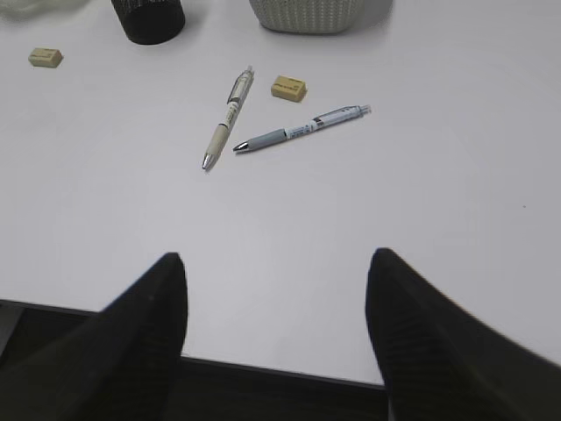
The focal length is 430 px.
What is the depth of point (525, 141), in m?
0.398
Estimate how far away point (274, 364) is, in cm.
31.1
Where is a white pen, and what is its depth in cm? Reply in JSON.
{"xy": [242, 85], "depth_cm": 46.5}
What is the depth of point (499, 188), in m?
0.374
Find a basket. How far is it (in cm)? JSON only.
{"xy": [302, 17], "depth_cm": 48.5}
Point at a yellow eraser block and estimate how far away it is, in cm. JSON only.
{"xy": [287, 88], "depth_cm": 45.0}
